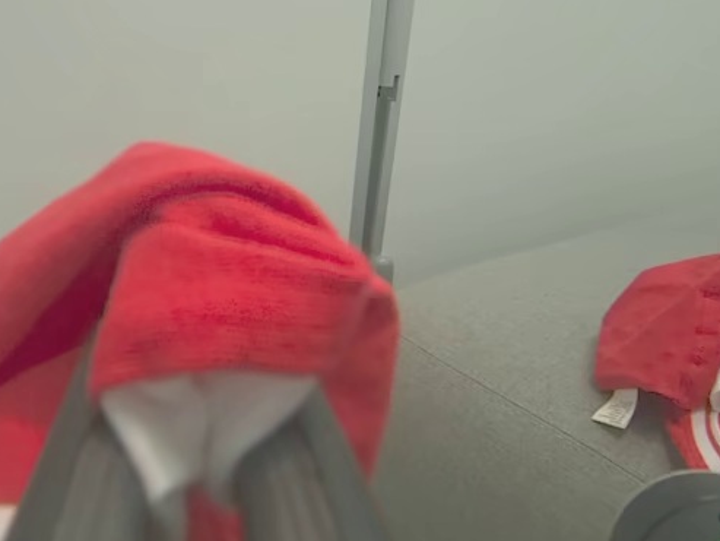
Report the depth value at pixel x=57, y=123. 678 mm
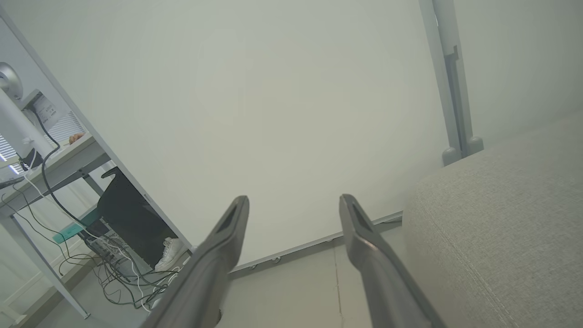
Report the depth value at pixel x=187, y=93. 630 mm
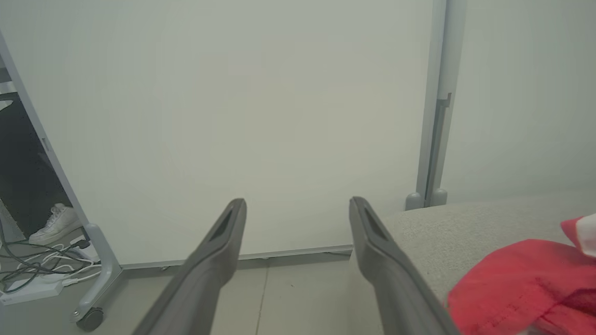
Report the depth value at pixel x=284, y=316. 671 mm
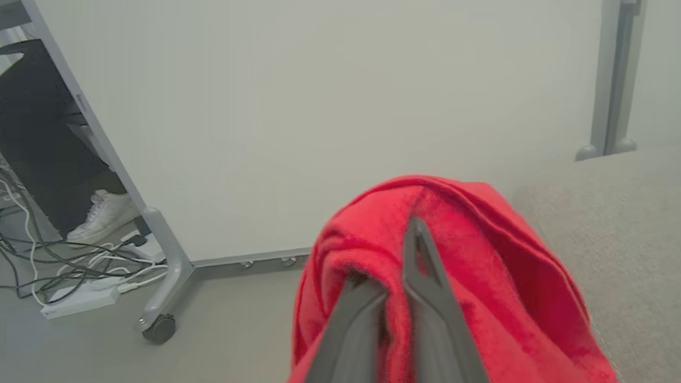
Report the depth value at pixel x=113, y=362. 863 mm
